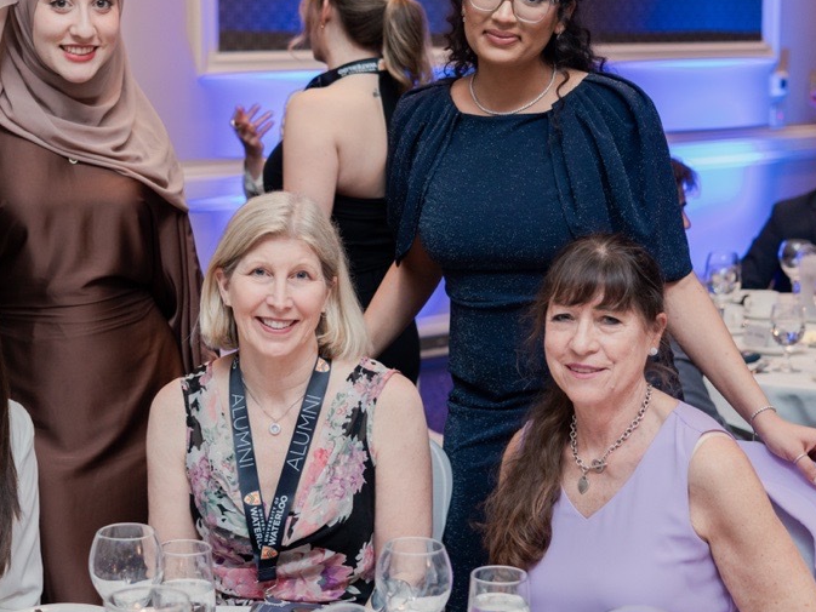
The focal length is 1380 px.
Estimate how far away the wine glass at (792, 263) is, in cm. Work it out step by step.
Endpoints: (812, 244), (790, 292)
Real span ≈ 18.1 cm
Span in the image = sqrt((812 - 790)^2 + (292 - 244)^2) = 53 px
Distance = focal length * real span / span in the image = 1380 * 18.1 / 53 = 471.3 cm
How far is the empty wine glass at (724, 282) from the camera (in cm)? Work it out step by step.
Endpoints: (720, 252), (720, 313)
Real span ≈ 20.2 cm
Span in the image = 313 - 252 = 61 px
Distance = focal length * real span / span in the image = 1380 * 20.2 / 61 = 457.0 cm
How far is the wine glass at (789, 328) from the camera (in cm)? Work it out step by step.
Endpoints: (787, 294), (787, 371)
Real span ≈ 21.2 cm
Span in the image = 371 - 294 = 77 px
Distance = focal length * real span / span in the image = 1380 * 21.2 / 77 = 379.9 cm
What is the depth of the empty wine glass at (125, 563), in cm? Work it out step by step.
Endpoints: (104, 526), (104, 603)
Real span ≈ 9.9 cm
Span in the image = 603 - 526 = 77 px
Distance = focal length * real span / span in the image = 1380 * 9.9 / 77 = 177.4 cm
